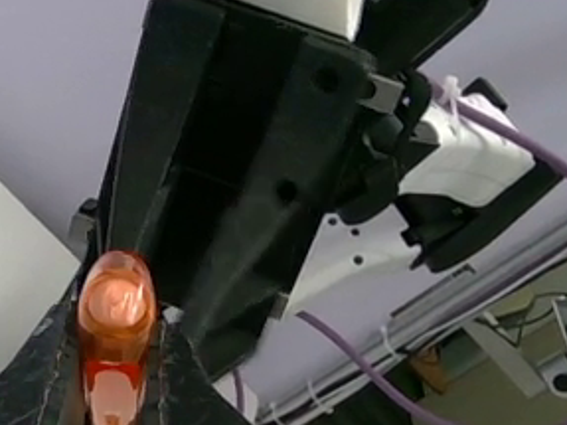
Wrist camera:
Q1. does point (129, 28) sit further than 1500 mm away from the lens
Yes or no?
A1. no

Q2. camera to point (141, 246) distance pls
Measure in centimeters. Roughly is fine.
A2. I'd estimate 21 cm.

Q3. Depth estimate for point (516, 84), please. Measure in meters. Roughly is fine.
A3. Roughly 0.79 m from the viewpoint.

